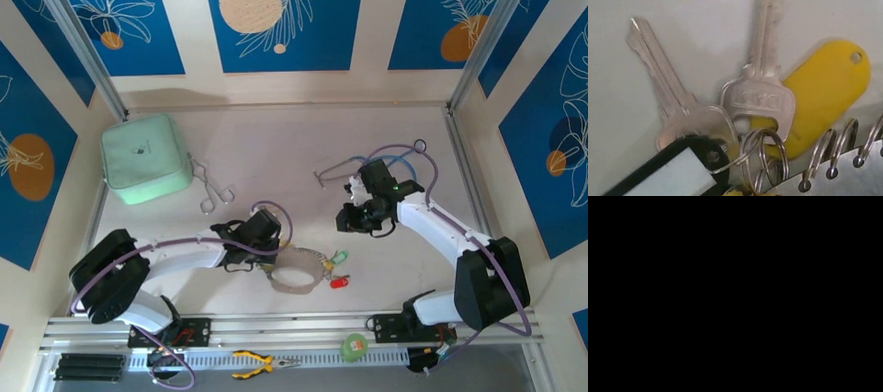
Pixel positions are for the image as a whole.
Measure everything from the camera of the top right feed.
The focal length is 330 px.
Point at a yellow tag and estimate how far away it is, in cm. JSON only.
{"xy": [826, 88], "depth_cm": 11.3}
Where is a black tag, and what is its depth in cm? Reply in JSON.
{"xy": [659, 193], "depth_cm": 10.3}
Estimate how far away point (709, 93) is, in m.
0.107
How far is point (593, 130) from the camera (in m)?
0.101
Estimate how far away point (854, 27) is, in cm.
11.7
